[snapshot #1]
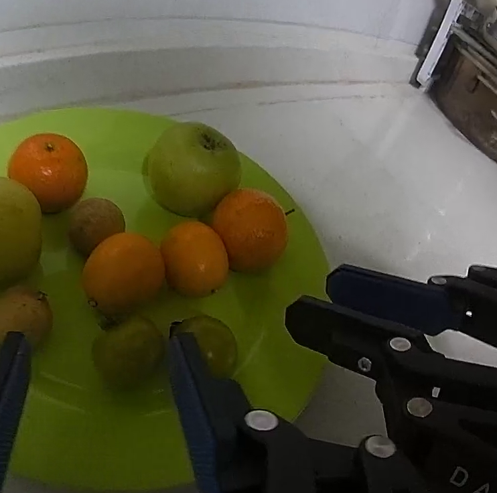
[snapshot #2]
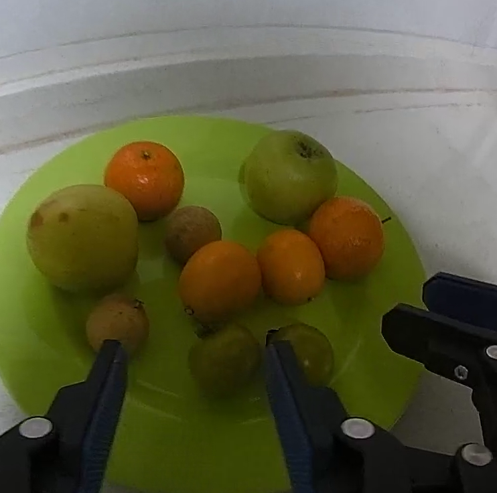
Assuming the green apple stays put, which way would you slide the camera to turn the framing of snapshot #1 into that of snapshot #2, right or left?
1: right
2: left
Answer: 2
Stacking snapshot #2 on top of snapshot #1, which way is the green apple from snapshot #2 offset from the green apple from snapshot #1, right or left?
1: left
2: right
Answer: 2
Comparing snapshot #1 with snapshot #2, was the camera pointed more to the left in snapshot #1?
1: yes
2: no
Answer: 2
